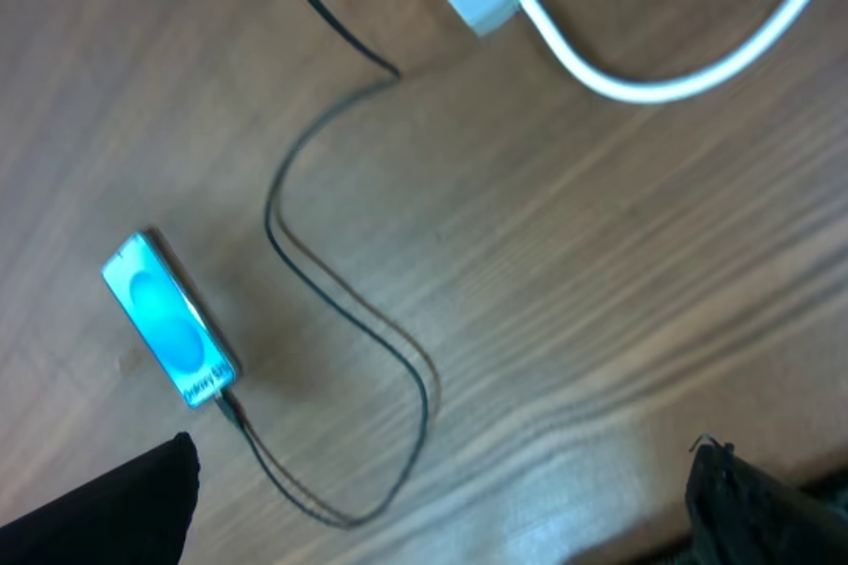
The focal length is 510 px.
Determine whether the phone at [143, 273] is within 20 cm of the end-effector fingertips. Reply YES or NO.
NO
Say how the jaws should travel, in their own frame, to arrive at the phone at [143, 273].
left 25.0 cm, then down 9.7 cm, then forward 30.9 cm
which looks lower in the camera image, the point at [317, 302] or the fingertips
the fingertips
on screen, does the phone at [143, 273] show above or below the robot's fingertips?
above
